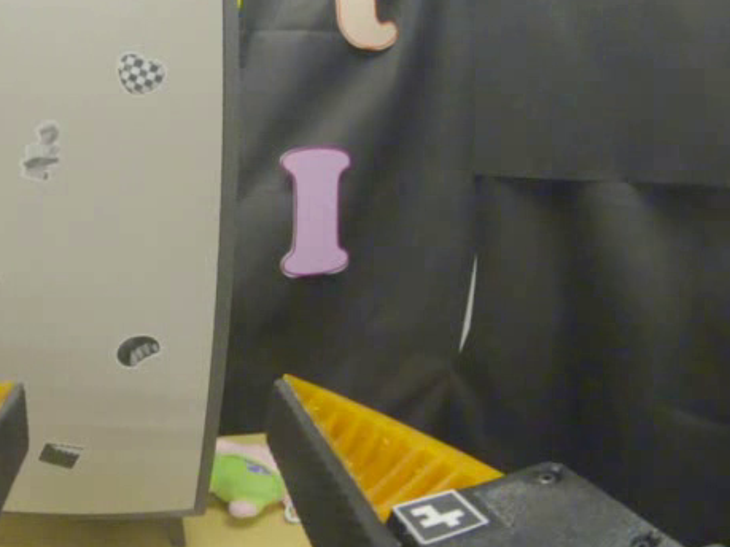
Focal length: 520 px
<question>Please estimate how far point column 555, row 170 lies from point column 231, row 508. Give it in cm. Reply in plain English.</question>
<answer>The distance from point column 555, row 170 to point column 231, row 508 is 94.6 cm.</answer>
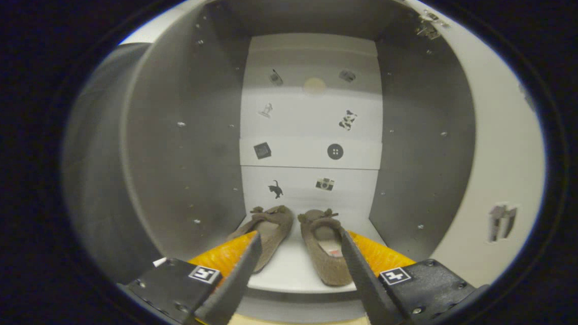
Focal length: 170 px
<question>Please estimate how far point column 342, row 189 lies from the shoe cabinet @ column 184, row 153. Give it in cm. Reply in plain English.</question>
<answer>The distance from point column 342, row 189 to the shoe cabinet @ column 184, row 153 is 35.1 cm.</answer>
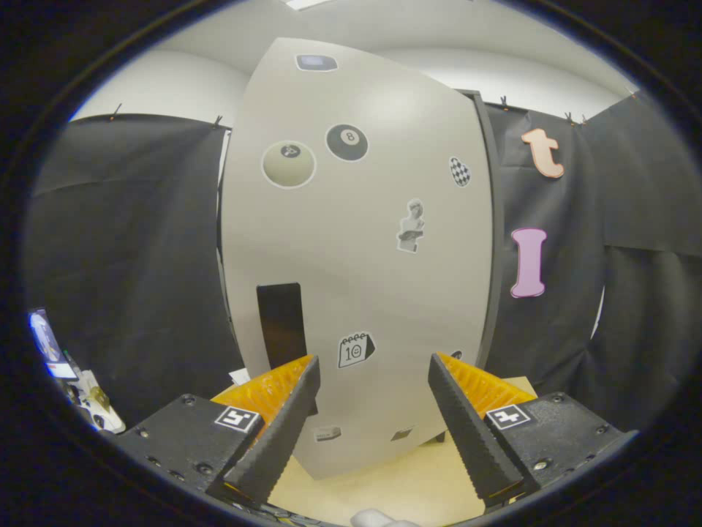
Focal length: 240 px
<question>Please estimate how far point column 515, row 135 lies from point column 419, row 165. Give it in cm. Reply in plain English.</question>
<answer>The distance from point column 515, row 135 to point column 419, row 165 is 93.4 cm.</answer>
